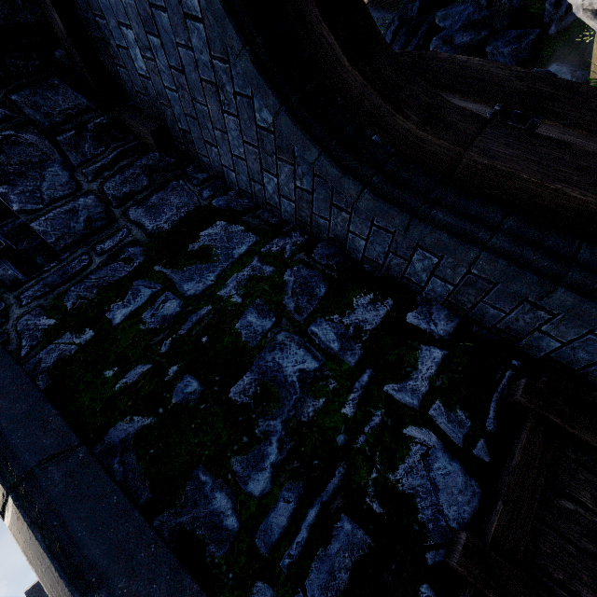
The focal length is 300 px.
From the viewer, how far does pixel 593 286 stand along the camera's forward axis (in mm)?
1378

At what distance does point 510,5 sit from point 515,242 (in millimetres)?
25005

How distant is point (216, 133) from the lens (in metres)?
2.66

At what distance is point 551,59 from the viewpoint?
1520cm

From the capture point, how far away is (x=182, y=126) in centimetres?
292

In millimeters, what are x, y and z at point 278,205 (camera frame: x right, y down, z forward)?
(-190, -879, 2828)

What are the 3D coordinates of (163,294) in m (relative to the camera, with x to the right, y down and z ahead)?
(-1.12, -0.03, 2.47)

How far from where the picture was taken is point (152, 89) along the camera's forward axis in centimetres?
280

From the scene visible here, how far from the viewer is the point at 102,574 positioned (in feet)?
4.54

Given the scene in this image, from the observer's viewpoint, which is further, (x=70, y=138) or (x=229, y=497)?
(x=70, y=138)

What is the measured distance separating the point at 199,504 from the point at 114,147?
3262mm

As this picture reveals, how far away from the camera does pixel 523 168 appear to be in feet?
4.87

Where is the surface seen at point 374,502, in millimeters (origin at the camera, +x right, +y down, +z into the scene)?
(435, 1166, 1708)

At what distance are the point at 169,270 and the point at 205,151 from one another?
1.28 meters

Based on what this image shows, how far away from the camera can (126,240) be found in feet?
8.95

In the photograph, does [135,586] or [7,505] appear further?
[7,505]

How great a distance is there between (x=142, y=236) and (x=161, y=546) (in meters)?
2.34

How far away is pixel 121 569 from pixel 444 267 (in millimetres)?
2487

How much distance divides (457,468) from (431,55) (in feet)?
8.51

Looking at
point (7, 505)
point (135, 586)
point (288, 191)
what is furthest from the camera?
point (288, 191)

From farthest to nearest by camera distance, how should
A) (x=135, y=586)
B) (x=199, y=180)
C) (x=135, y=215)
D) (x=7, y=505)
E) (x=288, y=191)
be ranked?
(x=199, y=180), (x=135, y=215), (x=288, y=191), (x=7, y=505), (x=135, y=586)

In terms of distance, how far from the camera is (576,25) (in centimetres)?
1370
